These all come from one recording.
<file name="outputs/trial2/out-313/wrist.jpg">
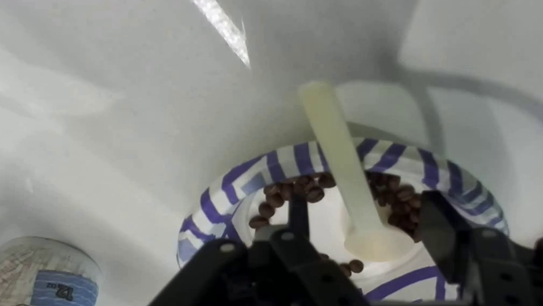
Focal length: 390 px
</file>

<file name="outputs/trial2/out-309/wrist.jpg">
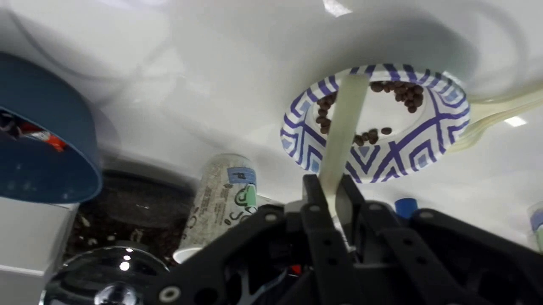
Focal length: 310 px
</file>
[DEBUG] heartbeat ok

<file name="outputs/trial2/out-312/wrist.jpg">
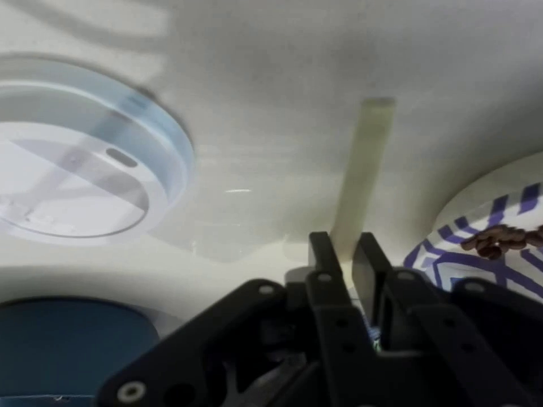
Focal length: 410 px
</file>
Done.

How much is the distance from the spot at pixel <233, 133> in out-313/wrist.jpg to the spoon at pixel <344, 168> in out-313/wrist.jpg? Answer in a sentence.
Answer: I'd say 7 centimetres.
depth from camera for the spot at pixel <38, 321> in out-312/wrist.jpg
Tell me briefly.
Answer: 25 centimetres or so.
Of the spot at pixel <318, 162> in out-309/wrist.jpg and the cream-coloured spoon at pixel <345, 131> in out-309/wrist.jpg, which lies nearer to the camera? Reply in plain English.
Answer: The cream-coloured spoon at pixel <345, 131> in out-309/wrist.jpg, by the look of it.
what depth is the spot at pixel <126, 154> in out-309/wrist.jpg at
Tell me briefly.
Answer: 36 centimetres or so.
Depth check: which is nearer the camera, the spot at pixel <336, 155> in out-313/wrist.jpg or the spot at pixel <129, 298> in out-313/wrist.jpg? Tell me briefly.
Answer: Looks like the spot at pixel <336, 155> in out-313/wrist.jpg.
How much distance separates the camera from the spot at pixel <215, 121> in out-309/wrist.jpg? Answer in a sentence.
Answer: I'd say 31 centimetres.
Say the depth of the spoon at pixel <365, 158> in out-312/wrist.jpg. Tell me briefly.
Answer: About 18 centimetres from the camera.
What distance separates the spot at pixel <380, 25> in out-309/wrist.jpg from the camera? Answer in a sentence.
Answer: The depth is 21 centimetres.
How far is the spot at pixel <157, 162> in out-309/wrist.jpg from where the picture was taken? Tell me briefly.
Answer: Maybe 38 centimetres.
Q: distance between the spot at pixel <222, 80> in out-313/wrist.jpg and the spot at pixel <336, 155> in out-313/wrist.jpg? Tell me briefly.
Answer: Looks like 6 centimetres.
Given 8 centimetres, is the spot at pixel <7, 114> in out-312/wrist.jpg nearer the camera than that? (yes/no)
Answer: no
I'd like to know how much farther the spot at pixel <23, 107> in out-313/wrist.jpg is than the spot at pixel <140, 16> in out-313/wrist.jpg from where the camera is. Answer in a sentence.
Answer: The gap is 3 centimetres.
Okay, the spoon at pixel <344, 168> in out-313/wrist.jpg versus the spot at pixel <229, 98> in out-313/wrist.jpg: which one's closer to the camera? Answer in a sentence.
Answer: The spoon at pixel <344, 168> in out-313/wrist.jpg is in front.
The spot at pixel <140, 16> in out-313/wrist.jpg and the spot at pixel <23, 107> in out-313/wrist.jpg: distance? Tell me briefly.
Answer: roughly 7 centimetres
